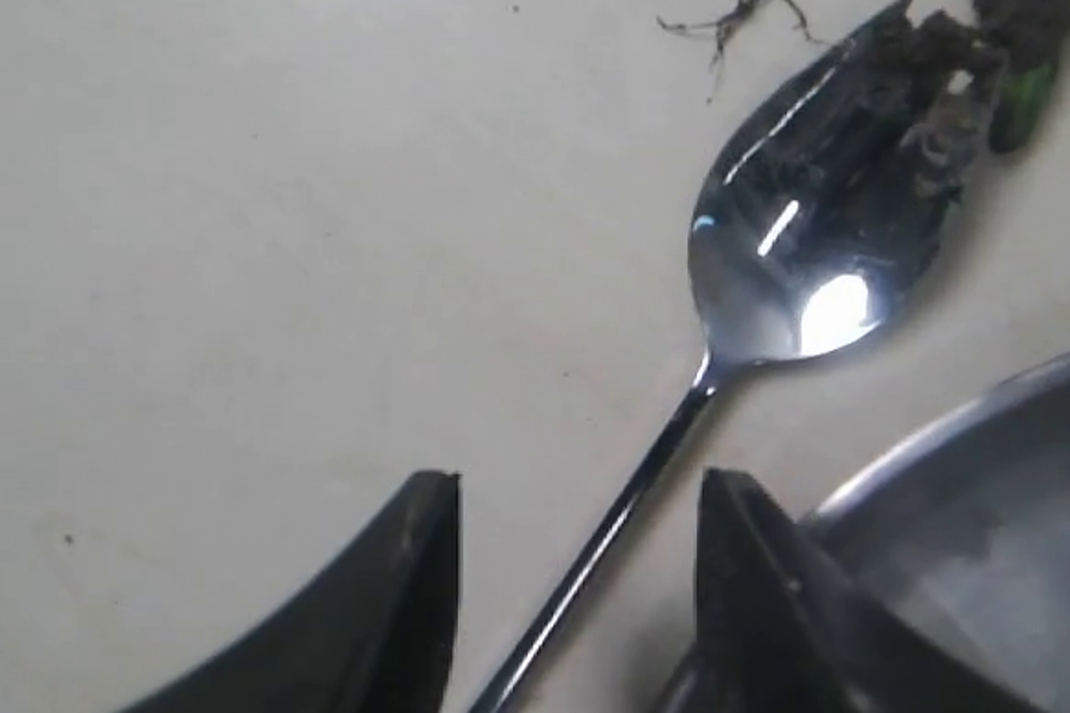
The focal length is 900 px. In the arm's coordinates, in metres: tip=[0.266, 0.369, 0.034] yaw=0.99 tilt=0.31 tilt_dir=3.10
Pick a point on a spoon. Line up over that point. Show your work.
Spoon: at (809, 260)
Going straight down, the gripper lands at: (615, 454)
Gap right in the picture ≈ 0.032 m
Gap up in the picture ≈ 0.035 m
Picture right, in the arm's axes = (cos(yaw), sin(yaw)) = (cos(0.99), sin(0.99)) = (0.549, 0.836)
Picture up, in the arm's axes = (-sin(yaw), cos(yaw)) = (-0.836, 0.549)
Move = gap right · picture right + gap up · picture up = 0.032 · (0.549, 0.836) + 0.035 · (-0.836, 0.549) = (-0.012, 0.046) m
Target = tip + move = (0.266, 0.369) + (-0.012, 0.046) = (0.254, 0.415) m
Length of the move = √((-0.012)² + 0.046²) = 0.048 m
Lined up already (within 0.02 m)? 0.048 ≥ 0.02, so no
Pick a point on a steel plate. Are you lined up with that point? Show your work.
Steel plate: at (1030, 535)
Going straight down, the gripper lands at: (615, 454)
Gap right in the picture ≈ 0.069 m
Gap up in the picture ≈ -0.009 m
Picture right, in the arm's axes = (cos(yaw), sin(yaw)) = (cos(0.99), sin(0.99)) = (0.549, 0.836)
Picture up, in the arm's axes = (-sin(yaw), cos(yaw)) = (-0.836, 0.549)
Move = gap right · picture right + gap up · picture up = 0.069 · (0.549, 0.836) + (-0.009) · (-0.836, 0.549) = (0.045, 0.053) m
Target = tip + move = (0.266, 0.369) + (0.045, 0.053) = (0.311, 0.422) m
Length of the move = √(0.045² + 0.053²) = 0.070 m
Lined up (within 0.02 m)? 0.070 ≥ 0.02, so no
